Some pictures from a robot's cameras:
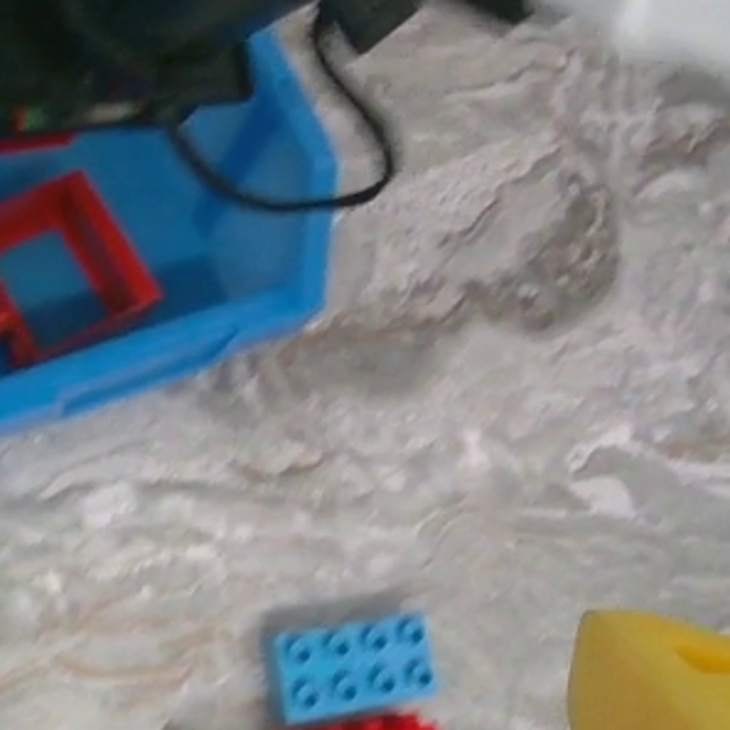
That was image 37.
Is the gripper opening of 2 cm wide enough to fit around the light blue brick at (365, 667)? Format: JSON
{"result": false}
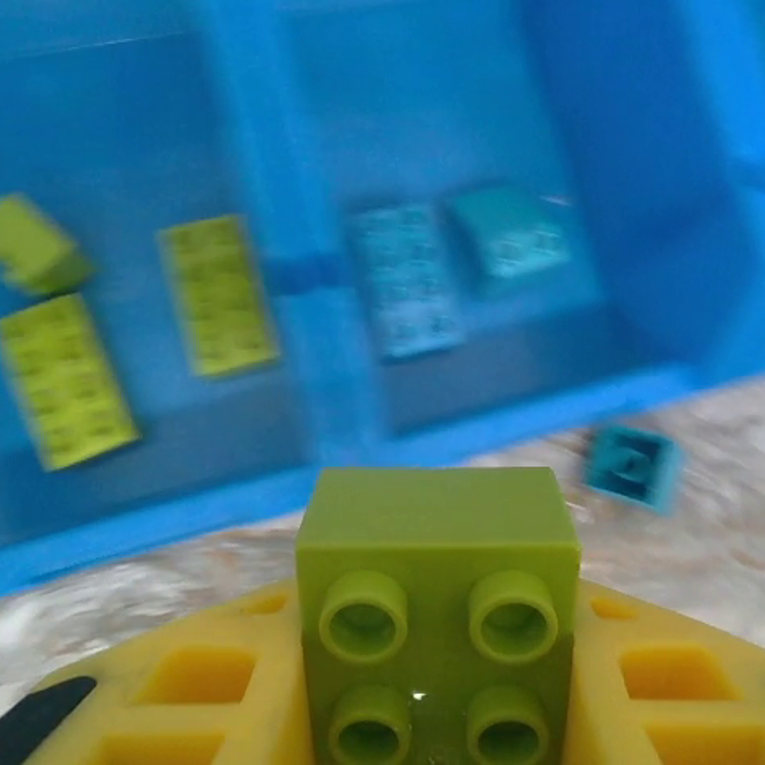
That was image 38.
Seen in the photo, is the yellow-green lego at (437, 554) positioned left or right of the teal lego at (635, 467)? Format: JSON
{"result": "left"}
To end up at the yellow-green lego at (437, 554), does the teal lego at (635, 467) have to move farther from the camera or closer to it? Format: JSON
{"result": "closer"}
